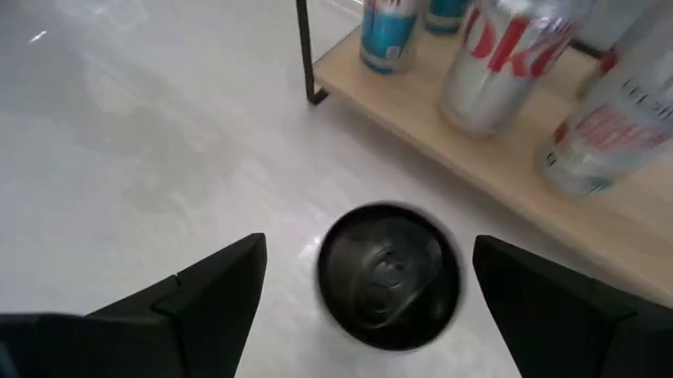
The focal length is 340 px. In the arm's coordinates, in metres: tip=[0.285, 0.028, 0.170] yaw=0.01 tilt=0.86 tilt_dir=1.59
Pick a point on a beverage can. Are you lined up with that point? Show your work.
Beverage can: at (613, 135)
Where the gripper would land, going straight down: (356, 322)
Offset right in the picture ≈ 0.154 m
Offset up in the picture ≈ 0.091 m
Picture right, in the arm's axes = (cos(yaw), sin(yaw)) = (cos(0.01), sin(0.01)) = (1.000, 0.010)
Picture up, in the arm's axes = (-sin(yaw), cos(yaw)) = (-0.010, 1.000)
Move = offset right * picture right + offset up * picture up = 0.154 * (1.000, 0.010) + 0.091 * (-0.010, 1.000) = (0.153, 0.093) m
New position = tip + move = (0.285, 0.028) + (0.153, 0.093) = (0.438, 0.121) m
Distance to move = sqrt(0.153^2 + 0.093^2) = 0.179 m
Lined up (within 0.02 m)? 0.179 >= 0.02, so no
